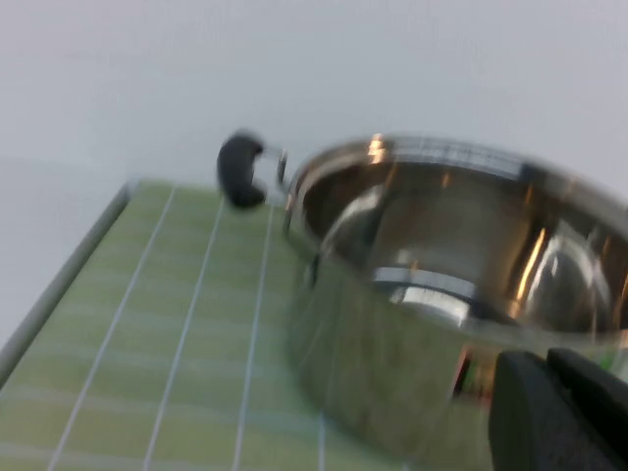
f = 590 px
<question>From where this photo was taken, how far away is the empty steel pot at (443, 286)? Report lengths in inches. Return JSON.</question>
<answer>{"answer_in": 19.3}</answer>
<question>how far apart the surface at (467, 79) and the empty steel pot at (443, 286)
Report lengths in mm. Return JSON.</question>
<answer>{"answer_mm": 184}</answer>
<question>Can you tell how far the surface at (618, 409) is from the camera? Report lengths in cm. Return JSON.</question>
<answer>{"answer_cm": 8.7}</answer>
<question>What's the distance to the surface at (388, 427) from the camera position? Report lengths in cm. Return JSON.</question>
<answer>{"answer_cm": 33.0}</answer>
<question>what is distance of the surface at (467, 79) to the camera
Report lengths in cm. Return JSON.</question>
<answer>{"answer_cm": 52.2}</answer>
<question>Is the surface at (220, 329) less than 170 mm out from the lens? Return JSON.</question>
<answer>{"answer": false}</answer>
